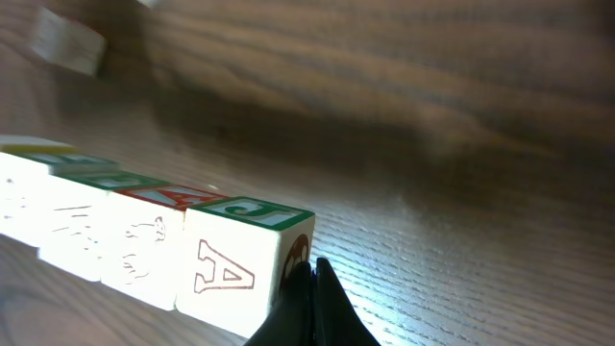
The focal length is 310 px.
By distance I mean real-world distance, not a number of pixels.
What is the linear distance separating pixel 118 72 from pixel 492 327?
26.9 centimetres

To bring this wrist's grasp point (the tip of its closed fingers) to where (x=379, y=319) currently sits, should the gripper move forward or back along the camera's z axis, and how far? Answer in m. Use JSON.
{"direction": "forward", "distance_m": 0.051}

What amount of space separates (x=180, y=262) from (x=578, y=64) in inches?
6.17

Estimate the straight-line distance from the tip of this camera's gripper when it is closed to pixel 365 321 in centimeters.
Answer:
7.2

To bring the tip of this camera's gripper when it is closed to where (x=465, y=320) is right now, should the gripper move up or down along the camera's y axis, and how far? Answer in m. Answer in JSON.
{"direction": "down", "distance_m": 0.028}

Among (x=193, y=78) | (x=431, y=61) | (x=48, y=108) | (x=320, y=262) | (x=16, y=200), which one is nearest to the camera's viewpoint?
(x=320, y=262)

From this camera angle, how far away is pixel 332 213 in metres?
0.156

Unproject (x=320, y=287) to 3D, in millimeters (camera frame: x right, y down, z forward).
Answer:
(4, 27, 73)

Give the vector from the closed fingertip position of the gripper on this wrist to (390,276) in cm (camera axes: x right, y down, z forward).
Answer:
(4.0, 1.4, 5.0)

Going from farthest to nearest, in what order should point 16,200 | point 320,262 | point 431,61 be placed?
1. point 431,61
2. point 16,200
3. point 320,262

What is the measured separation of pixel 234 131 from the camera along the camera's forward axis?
18.1 centimetres

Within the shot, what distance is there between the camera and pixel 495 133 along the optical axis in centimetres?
12.8

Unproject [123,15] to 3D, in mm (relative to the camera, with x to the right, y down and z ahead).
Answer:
(-131, -112, 223)

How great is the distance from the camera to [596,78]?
0.116m

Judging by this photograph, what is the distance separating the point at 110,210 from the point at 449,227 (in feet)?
0.424

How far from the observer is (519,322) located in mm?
124

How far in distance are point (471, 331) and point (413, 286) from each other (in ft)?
0.092

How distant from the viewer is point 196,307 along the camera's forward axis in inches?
3.28

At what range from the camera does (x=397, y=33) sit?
0.145 meters

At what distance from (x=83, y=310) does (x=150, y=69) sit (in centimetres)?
18.7

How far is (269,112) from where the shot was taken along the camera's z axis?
17.2cm

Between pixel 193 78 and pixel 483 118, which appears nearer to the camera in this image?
pixel 483 118

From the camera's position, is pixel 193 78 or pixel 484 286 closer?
pixel 484 286

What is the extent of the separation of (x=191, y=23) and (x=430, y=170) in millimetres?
168

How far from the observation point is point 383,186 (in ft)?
0.481

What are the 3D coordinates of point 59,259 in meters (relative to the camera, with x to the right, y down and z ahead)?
(-0.084, 0.030, 0.105)
